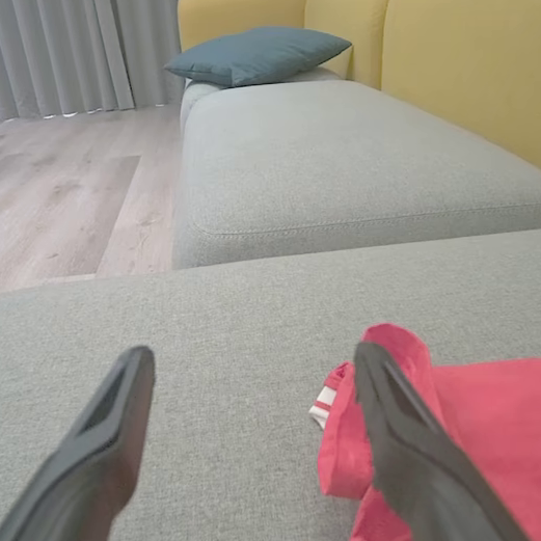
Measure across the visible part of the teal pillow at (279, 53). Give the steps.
True size: about 63.8 cm
Endpoints: (166, 65), (349, 46)
Apparent size = sqrt((349 - 166)^2 + (65 - 46)^2) = 184 px
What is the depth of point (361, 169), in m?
0.723
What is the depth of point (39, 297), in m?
0.465
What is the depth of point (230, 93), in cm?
143.1
